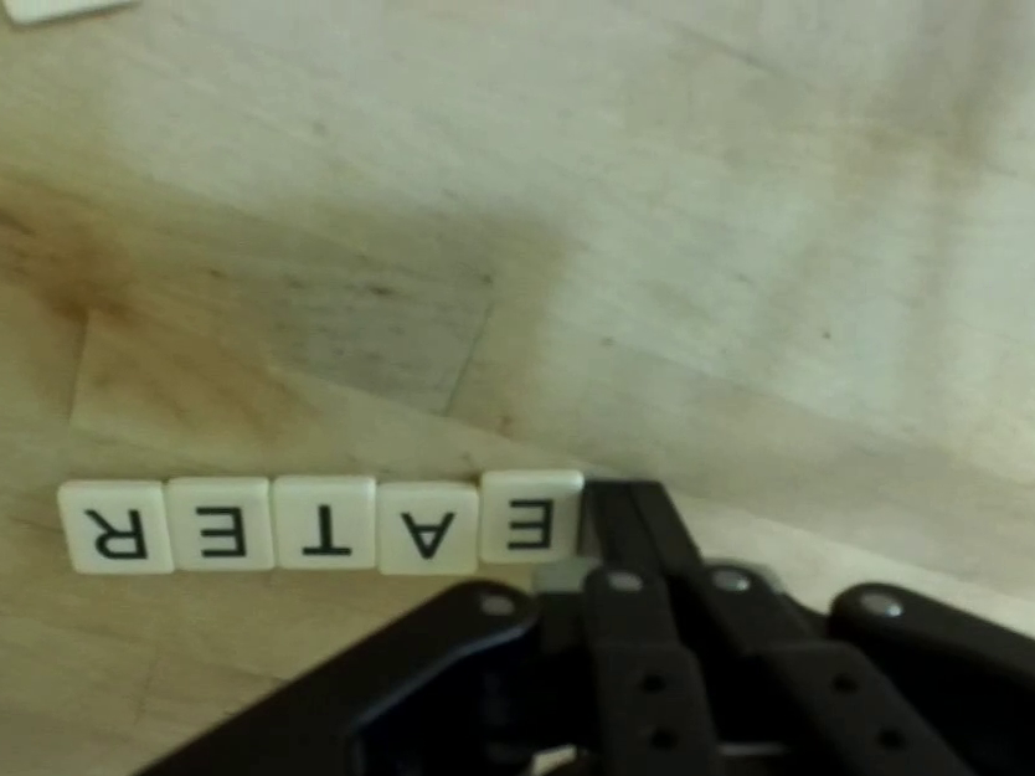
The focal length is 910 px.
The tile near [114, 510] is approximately 2 cm in width.
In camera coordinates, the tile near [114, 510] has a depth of 16 cm.
